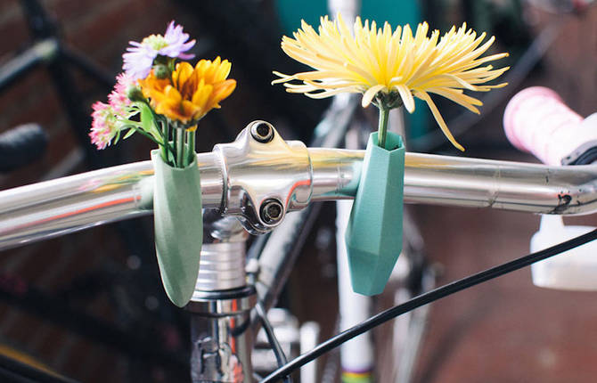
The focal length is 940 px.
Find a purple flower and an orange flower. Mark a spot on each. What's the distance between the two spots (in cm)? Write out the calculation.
Purple flower: pixel (154, 49), depth ≈ 43.0 cm
Orange flower: pixel (190, 90), depth ≈ 43.2 cm
Gap in the image plane ≈ 2.5 cm
Depth gap = 43.2 − 43.0 = 0.2 cm
Straight-line distance = √(gap in the image plane² + depth gap²) = √(2.5² + 0.2²) = 2.5 cm
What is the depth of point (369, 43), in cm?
46.4
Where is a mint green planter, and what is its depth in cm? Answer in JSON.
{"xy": [377, 215], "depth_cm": 50.6}
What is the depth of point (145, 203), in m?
0.496
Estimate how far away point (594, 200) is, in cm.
57.0
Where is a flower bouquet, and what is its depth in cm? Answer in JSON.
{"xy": [172, 128], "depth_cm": 47.5}
